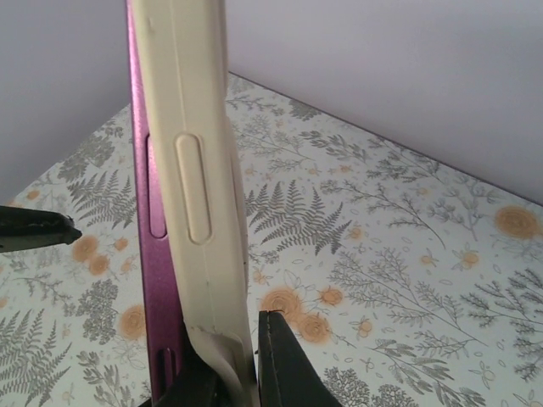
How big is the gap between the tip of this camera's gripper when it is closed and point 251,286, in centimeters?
32.7

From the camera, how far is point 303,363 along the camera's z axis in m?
0.066

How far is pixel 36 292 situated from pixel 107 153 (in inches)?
9.69

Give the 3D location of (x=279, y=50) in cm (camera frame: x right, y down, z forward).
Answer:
(1.1, -22.3, 53.3)

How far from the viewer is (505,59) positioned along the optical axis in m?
0.337

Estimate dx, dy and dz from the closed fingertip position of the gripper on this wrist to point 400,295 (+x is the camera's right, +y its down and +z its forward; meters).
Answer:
(0.138, 0.059, 0.288)

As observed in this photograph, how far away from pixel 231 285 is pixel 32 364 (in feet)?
1.559

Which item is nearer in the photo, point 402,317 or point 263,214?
point 402,317

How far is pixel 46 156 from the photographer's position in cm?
64.2

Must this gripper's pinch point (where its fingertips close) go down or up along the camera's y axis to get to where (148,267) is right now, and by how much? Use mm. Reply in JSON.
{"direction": "up", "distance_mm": 24}

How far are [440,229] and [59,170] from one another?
1.901 feet

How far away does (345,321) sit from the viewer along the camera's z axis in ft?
1.237

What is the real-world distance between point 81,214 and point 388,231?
16.95 inches

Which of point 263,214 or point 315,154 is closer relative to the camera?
point 263,214

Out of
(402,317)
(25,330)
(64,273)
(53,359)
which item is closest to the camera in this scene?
(402,317)

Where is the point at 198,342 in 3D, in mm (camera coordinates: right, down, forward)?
(-13, 25, 64)

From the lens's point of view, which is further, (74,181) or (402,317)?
(74,181)

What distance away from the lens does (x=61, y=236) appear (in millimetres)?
90

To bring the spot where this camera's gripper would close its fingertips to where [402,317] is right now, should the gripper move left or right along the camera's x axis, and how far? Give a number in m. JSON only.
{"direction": "right", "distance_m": 0.135}

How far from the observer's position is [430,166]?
0.464m

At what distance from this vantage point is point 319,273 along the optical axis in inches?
16.16

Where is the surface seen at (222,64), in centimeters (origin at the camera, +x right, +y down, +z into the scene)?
(-0.7, -2.1, 5.3)

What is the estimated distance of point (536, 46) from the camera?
31.5 centimetres

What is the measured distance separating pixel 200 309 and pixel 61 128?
706mm

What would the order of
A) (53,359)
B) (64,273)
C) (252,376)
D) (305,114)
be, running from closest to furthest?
(252,376) → (53,359) → (64,273) → (305,114)

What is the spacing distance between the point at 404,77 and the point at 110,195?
428mm

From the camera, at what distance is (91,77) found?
0.637 m
